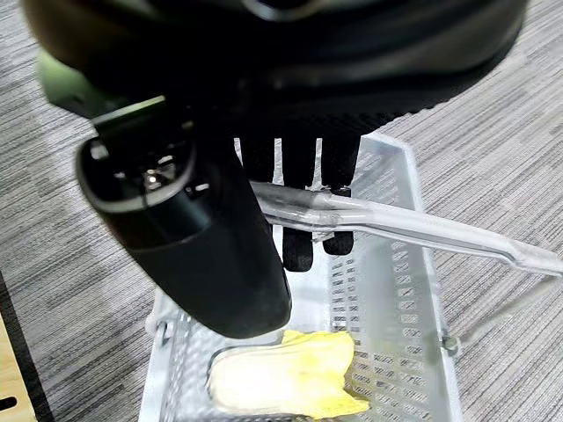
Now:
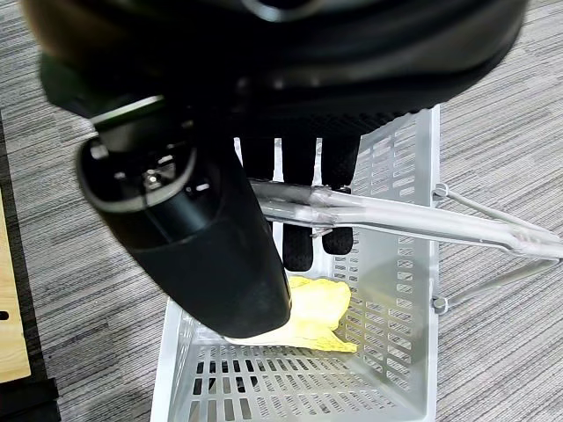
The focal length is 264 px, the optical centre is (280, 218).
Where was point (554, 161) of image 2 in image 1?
[537, 138]
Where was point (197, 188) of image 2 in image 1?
on the gripper
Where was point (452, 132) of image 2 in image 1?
[436, 125]
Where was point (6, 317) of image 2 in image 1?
[14, 403]
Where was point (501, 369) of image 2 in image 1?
[528, 354]
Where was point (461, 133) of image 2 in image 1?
[444, 124]
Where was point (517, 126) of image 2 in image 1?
[496, 109]
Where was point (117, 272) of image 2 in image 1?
[123, 327]
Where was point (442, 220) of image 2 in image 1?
moved
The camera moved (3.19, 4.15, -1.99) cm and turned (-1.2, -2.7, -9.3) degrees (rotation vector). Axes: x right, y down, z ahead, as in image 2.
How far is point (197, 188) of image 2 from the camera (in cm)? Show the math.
Same point in image 1: it moves with the camera, so can't triangulate
Depth by eye ≈ 5.3 cm
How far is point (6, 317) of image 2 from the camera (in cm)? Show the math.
Same point in image 1: (14, 403)
Lens distortion: too large to triangulate
Depth by eye ≈ 46.4 cm
